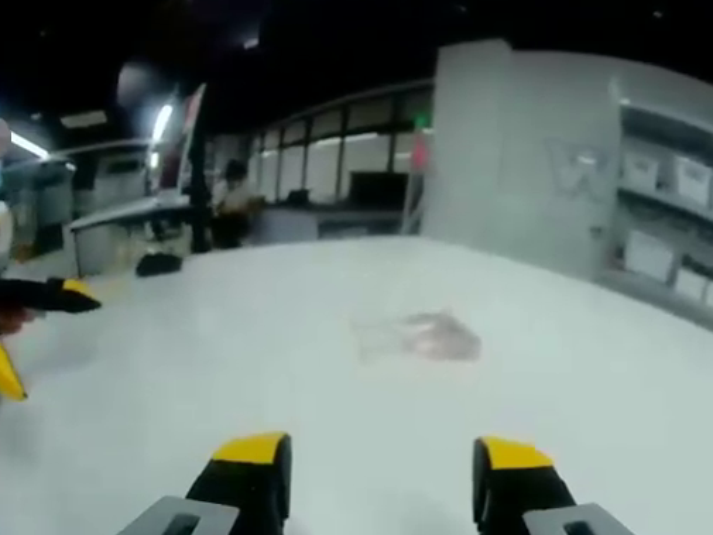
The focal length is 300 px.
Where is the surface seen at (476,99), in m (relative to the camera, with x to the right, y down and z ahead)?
(1.316, -1.961, 2.839)

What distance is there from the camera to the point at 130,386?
188 mm

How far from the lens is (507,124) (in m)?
2.69

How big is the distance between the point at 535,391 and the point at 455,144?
3.41m

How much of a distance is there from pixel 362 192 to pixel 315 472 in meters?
3.73

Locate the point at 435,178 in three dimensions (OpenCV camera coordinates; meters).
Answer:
(0.909, -1.059, 3.327)

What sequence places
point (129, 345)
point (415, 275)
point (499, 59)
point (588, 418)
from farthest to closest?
point (499, 59) → point (415, 275) → point (129, 345) → point (588, 418)

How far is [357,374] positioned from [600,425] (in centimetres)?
22.8

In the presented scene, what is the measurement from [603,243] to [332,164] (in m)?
3.82

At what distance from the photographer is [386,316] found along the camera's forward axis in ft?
1.24

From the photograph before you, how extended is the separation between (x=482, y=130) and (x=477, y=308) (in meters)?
3.17

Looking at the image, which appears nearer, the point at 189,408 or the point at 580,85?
the point at 189,408

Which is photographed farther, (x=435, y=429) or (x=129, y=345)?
(x=129, y=345)

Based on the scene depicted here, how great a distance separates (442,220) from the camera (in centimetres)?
333.0

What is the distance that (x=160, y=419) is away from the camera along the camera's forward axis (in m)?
0.16

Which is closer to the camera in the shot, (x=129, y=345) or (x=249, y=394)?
(x=249, y=394)

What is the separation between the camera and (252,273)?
1.721 ft

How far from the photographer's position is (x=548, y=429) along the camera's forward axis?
0.17m

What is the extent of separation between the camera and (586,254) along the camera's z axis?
216.2cm

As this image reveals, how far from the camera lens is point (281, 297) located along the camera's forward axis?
0.42 meters

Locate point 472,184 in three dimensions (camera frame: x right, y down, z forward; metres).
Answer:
(1.265, -0.951, 3.069)

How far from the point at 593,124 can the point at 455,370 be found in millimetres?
3351

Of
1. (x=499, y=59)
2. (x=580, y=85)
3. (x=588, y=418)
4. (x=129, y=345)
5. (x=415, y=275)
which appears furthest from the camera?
(x=499, y=59)
